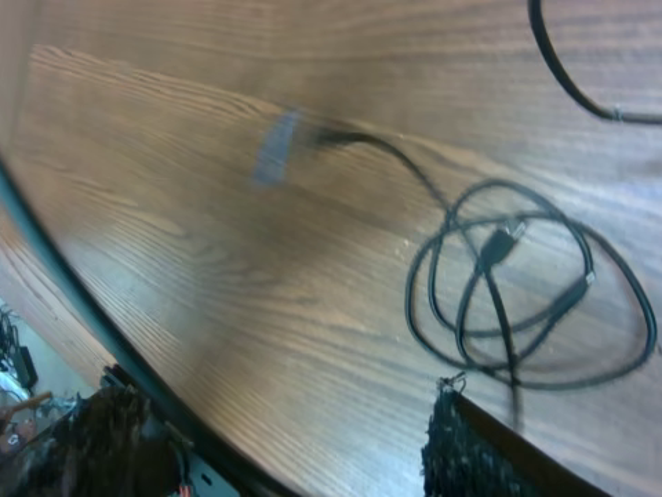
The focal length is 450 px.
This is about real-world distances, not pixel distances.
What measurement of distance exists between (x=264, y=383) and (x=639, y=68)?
1.285 ft

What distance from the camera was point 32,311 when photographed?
660 millimetres

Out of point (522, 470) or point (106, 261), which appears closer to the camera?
point (522, 470)

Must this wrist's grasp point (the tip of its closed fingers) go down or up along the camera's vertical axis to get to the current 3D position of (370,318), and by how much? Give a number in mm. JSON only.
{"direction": "down", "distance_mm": 26}

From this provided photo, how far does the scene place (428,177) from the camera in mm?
371

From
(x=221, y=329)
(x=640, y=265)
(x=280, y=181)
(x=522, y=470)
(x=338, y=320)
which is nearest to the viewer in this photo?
(x=522, y=470)

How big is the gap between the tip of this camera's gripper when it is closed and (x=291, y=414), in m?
0.359

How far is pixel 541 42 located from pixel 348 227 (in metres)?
0.200

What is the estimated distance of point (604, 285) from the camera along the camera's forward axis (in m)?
0.314

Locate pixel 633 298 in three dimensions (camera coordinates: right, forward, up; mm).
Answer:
(194, 307, -32)

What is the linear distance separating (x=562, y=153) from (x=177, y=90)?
1.337 ft

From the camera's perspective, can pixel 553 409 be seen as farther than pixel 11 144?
No

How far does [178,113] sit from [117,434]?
491mm

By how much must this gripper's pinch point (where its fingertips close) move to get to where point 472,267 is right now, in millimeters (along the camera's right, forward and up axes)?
(116, 259, 20)

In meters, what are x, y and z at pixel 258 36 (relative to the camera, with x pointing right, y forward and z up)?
(-0.075, 0.456, 0.219)

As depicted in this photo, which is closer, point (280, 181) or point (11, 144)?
point (280, 181)

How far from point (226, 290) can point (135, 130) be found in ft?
0.822

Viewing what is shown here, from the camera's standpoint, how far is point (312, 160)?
1.388ft

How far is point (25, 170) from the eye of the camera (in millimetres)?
680

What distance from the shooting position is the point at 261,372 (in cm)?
44.8

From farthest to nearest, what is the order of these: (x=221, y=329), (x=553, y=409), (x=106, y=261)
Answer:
1. (x=106, y=261)
2. (x=221, y=329)
3. (x=553, y=409)

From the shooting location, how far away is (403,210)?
14.98 inches

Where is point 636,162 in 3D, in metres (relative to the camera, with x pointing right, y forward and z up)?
(0.197, 0.307, 0.056)

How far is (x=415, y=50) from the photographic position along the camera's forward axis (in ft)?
1.240

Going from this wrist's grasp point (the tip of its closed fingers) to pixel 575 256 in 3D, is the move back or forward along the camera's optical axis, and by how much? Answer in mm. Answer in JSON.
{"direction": "forward", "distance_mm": 227}

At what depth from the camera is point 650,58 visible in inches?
12.01

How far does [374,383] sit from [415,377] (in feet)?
0.123
